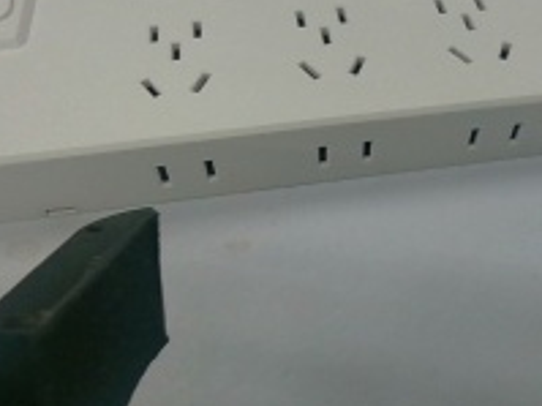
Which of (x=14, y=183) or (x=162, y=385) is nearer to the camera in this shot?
(x=162, y=385)

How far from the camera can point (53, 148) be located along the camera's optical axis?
15.7cm

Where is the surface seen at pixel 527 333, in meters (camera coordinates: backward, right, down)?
(-0.140, 0.063, 0.032)

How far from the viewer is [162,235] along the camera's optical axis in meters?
0.17

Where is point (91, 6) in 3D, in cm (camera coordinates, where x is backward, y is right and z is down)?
(-19.1, -5.5, -6.1)

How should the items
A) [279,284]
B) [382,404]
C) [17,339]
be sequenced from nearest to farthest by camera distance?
1. [17,339]
2. [382,404]
3. [279,284]

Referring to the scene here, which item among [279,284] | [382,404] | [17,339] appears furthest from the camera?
[279,284]

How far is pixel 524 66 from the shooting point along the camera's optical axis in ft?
0.53

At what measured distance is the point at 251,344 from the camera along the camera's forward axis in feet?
0.48

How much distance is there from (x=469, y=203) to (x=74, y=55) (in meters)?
0.12

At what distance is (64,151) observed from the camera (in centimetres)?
15.7

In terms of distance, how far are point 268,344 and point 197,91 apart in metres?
0.07

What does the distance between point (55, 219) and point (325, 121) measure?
0.08 m

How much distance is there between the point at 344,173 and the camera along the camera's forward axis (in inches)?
6.74

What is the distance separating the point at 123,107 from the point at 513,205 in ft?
0.37

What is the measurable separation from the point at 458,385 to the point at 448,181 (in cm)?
6.1

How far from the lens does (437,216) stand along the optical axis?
0.16 m

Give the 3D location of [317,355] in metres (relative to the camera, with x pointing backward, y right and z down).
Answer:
(-0.142, 0.012, 0.037)

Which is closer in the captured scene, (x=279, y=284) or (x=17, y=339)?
(x=17, y=339)

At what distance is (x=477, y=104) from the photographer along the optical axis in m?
0.16

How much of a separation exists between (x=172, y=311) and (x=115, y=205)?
0.127 feet

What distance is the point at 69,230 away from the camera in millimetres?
170

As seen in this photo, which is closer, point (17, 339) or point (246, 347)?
point (17, 339)
